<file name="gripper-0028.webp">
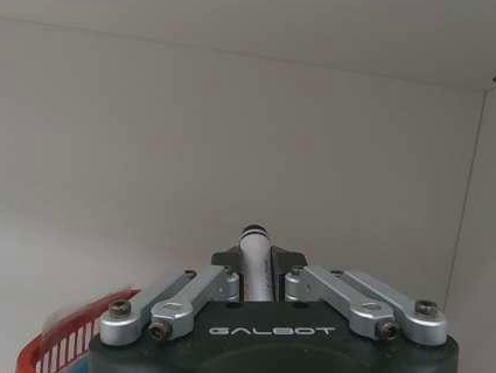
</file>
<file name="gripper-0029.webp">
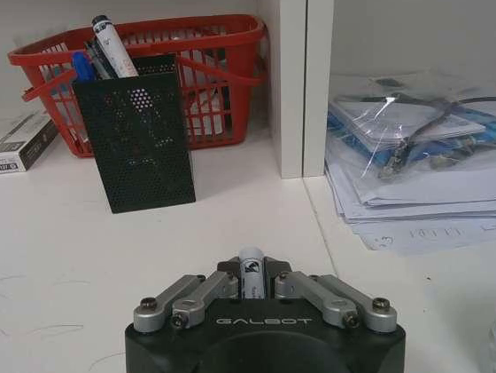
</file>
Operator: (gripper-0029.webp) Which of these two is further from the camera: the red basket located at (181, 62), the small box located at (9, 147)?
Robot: Probably the small box.
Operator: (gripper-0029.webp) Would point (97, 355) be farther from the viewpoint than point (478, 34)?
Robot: no
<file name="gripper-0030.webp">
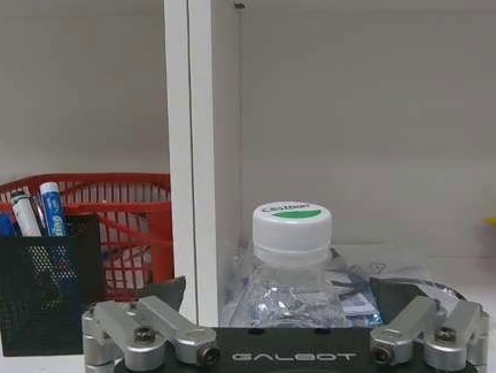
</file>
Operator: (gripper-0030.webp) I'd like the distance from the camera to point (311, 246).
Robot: Looks like 17.5cm.
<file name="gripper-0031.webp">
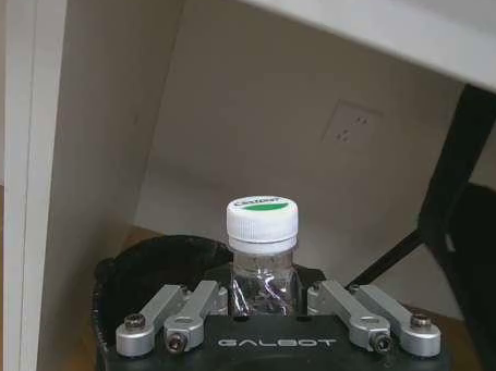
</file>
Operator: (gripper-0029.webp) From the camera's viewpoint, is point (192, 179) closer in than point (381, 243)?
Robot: no
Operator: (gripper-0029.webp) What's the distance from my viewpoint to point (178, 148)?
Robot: I'd say 26.9cm.
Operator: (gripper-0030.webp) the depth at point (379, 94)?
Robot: I'd say 58.9cm.
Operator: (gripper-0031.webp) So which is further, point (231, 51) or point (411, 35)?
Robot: Probably point (231, 51).
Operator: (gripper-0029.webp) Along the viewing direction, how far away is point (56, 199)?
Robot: It's roughly 31.4cm from the lens.
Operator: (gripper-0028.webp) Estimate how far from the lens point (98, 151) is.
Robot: It's 41.3cm away.
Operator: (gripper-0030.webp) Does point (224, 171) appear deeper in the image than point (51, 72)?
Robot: no
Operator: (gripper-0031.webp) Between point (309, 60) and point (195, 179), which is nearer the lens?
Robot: Point (309, 60) is nearer the lens.
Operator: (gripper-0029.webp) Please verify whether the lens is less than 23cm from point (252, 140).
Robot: no
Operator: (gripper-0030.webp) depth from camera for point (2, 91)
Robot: About 62.8cm.
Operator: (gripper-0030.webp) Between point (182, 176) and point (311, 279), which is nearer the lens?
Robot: The closer one is point (311, 279).
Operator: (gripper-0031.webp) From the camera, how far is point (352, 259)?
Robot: Depth: 94.7cm.
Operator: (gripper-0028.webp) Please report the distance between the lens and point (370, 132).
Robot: The camera is 37.6cm from point (370, 132).
